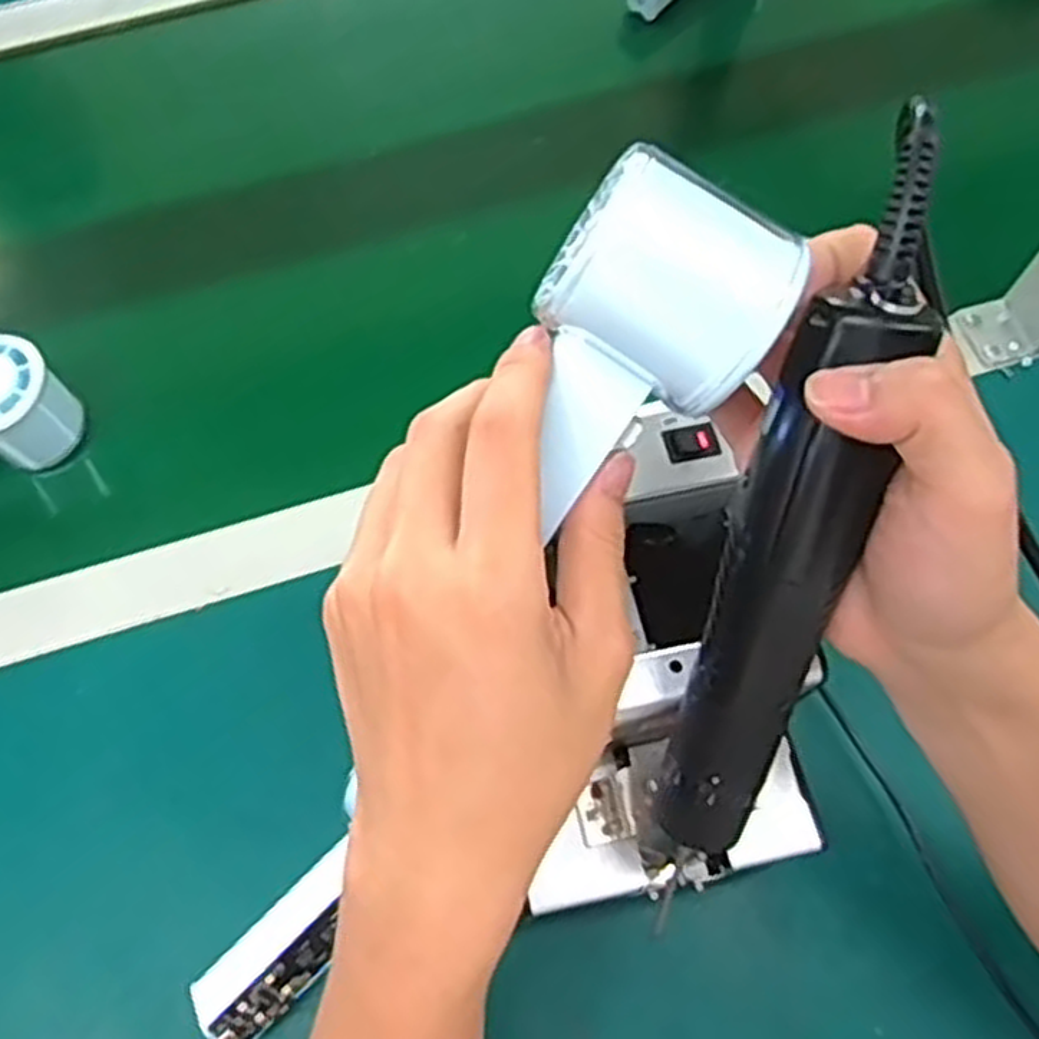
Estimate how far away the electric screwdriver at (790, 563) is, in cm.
31.4
